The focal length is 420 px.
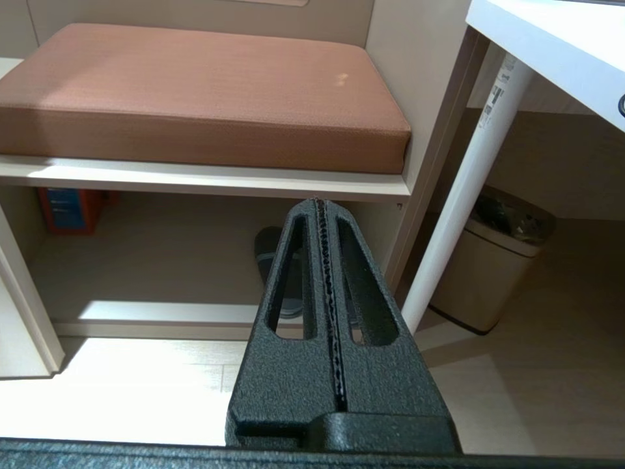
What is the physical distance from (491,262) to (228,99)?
0.612 metres

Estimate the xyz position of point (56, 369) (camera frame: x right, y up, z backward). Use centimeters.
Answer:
(-50.5, -26.7, -78.3)

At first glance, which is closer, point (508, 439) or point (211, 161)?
point (211, 161)

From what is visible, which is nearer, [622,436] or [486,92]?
[486,92]

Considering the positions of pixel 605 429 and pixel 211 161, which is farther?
pixel 605 429

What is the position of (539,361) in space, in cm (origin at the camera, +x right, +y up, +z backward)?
(51.2, -28.9, -99.1)

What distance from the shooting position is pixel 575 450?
2.807ft

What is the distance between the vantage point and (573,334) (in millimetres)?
1066

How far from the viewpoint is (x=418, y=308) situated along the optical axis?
29.76 inches

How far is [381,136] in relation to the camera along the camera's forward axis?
678mm

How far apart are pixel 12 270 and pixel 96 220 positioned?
0.423 m

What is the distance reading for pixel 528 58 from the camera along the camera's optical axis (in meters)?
0.407

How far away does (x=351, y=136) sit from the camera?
2.203 feet

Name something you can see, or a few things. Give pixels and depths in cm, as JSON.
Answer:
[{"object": "bin", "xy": [487, 260], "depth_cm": 89.3}]

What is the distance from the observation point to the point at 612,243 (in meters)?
1.385

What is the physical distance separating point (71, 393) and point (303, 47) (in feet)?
2.784

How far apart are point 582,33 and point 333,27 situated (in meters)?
0.679

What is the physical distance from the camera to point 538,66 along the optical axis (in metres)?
0.393
